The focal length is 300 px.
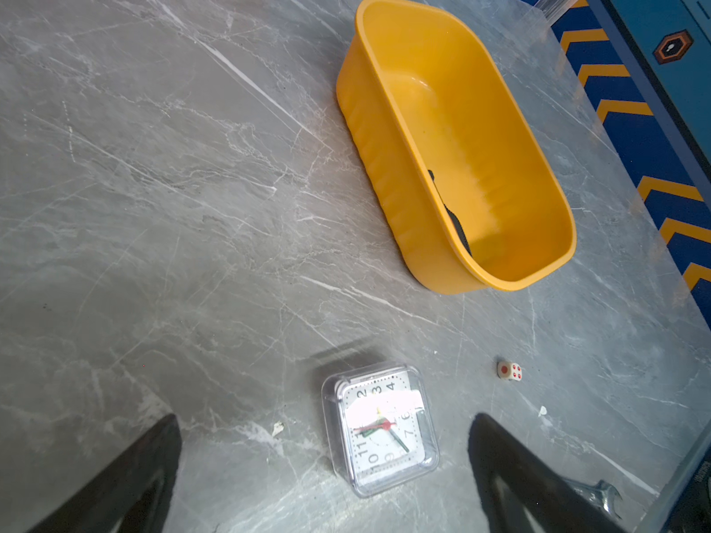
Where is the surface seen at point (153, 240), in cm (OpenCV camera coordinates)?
(-12.3, -1.5, 17.1)

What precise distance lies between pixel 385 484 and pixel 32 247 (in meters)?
0.22

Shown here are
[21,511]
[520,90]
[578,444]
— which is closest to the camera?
[21,511]

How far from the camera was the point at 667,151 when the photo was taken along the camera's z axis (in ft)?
1.95

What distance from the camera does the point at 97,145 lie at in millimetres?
170

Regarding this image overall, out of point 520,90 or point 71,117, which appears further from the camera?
point 520,90

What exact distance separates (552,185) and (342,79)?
207 mm

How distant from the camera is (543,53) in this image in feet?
1.86

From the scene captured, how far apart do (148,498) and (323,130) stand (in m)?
0.25

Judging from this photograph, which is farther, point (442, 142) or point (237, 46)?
point (442, 142)

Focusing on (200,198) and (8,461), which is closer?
(8,461)

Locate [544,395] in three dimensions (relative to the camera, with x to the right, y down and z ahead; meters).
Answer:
(0.173, 0.111, 0.294)

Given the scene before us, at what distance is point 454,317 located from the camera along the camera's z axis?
268 millimetres

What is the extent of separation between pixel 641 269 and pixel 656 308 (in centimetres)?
5.3

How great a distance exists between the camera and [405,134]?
20.9 cm

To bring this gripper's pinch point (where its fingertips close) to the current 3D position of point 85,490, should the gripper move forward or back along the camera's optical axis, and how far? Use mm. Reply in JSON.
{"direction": "back", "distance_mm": 35}

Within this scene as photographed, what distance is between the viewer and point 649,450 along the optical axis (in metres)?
0.35

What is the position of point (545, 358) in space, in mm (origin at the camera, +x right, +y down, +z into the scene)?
(184, 83, 310)

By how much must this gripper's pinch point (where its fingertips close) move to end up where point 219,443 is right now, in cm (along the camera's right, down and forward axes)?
(-6.6, 4.1, 6.5)

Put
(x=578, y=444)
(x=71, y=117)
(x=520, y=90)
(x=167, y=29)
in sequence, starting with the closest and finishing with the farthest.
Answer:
(x=71, y=117) → (x=167, y=29) → (x=578, y=444) → (x=520, y=90)

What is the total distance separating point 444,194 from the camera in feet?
1.02

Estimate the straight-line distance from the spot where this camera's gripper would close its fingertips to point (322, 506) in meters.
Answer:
0.12

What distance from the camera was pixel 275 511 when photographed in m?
0.16

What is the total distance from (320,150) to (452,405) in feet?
0.72

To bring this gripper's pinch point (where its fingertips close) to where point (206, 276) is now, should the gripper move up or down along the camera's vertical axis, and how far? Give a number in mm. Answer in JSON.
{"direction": "up", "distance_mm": 44}

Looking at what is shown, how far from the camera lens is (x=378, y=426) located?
180mm

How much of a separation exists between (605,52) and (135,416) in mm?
923
